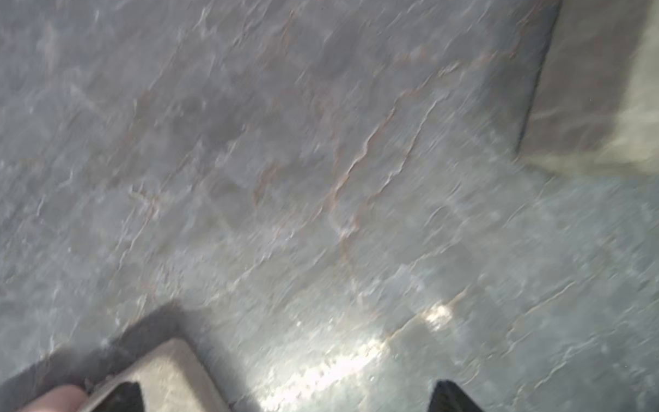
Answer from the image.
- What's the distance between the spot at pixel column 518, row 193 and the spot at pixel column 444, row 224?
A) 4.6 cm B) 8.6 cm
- A) 4.6 cm
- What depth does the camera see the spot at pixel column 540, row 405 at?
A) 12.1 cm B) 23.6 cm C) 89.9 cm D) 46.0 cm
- B) 23.6 cm
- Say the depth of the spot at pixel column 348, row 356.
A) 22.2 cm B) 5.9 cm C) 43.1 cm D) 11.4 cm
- A) 22.2 cm
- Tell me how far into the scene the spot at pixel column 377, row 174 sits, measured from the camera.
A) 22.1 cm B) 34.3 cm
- A) 22.1 cm
